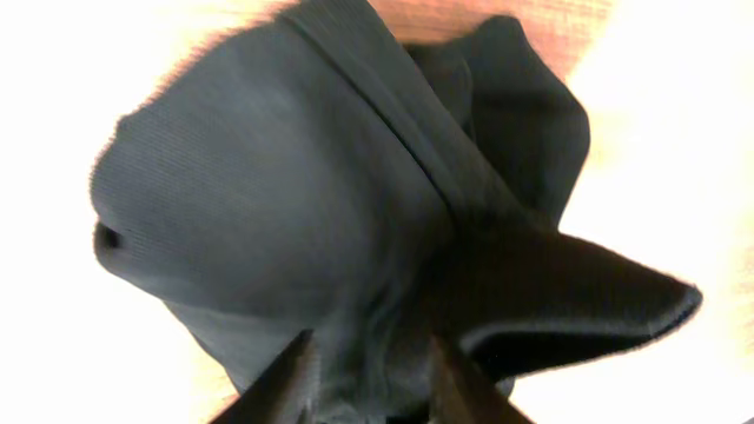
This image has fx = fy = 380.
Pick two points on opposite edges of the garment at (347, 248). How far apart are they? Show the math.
True span: about 21.0 cm
Opposite edges: (200, 342), (578, 103)
Span in pixels = sqrt((578 - 200)^2 + (342 - 103)^2) = 447 px
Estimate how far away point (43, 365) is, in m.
0.154
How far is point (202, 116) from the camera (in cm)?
13.5
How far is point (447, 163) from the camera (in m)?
0.161
